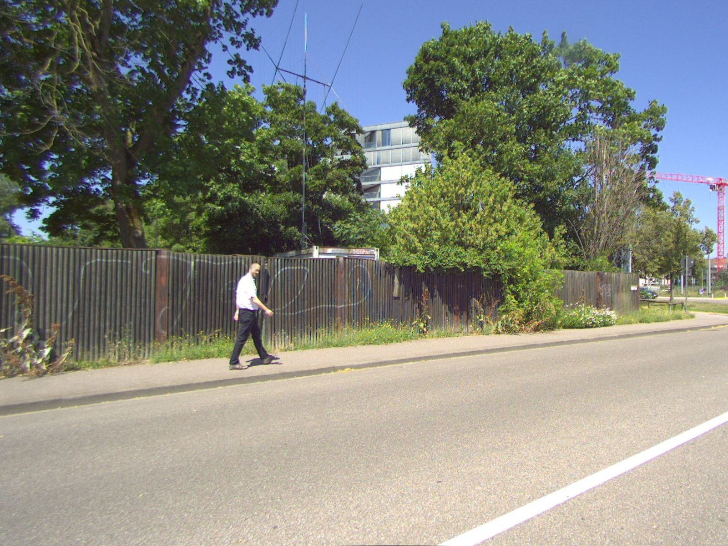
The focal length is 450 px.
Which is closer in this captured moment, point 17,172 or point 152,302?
point 152,302

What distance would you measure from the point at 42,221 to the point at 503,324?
18.0 meters

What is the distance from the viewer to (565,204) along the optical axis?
23.5 m

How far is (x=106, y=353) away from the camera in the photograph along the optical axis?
8374mm

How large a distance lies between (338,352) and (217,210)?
20417mm

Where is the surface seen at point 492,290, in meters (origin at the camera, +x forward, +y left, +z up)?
(14.28, -4.19, -0.55)

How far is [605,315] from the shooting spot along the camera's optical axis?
1636cm

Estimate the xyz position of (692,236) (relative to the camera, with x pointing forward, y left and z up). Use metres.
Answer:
(33.91, -26.17, 2.78)

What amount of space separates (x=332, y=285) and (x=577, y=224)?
14.2 metres

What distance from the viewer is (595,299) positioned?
17.6 metres

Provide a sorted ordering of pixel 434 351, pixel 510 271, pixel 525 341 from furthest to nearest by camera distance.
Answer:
pixel 510 271 → pixel 525 341 → pixel 434 351

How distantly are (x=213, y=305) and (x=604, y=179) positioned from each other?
18343mm

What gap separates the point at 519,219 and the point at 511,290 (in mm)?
2951

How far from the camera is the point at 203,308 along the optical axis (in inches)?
372

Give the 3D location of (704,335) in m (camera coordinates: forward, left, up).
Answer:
(12.92, -10.38, -1.83)

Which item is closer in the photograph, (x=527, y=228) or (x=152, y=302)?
(x=152, y=302)

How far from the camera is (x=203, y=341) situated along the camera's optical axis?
918 cm

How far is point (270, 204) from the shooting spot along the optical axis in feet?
89.7

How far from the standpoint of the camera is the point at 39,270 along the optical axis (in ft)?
26.5

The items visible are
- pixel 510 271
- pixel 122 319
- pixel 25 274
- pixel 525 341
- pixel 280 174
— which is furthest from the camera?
pixel 280 174

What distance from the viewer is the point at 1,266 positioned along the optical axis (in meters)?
7.83

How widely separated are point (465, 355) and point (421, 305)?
3079 mm

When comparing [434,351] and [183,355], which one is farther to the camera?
[434,351]
